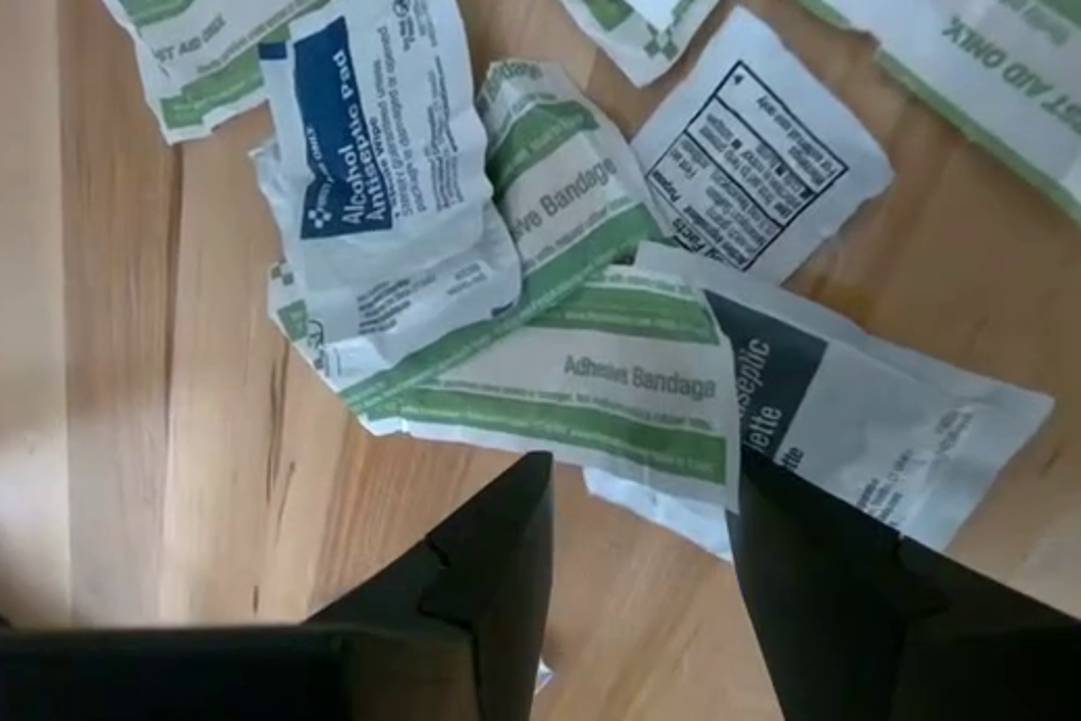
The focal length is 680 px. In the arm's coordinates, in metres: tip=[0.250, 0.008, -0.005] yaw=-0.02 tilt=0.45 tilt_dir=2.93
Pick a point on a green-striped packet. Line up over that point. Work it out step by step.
Green-striped packet: at (1079, 76)
Spot straight below the gripper: (653, 475)
Gap right in the image ≈ 0.049 m
Gap up in the image ≈ 0.058 m
Image right, in the arm's axes = (cos(yaw), sin(yaw)) = (cos(-0.02), sin(-0.02)) = (1.000, -0.020)
Image up, in the arm's axes = (-sin(yaw), cos(yaw)) = (0.020, 1.000)
Move = gap right × image right + gap up × image up = 0.049 × (1.000, -0.020) + 0.058 × (0.020, 1.000) = (0.050, 0.057) m
New position = tip + move = (0.250, 0.008) + (0.050, 0.057) = (0.300, 0.065) m
Length of the move = √(0.050² + 0.057²) = 0.076 m
Lined up already (within 0.02 m)? 0.076 ≥ 0.02, so no
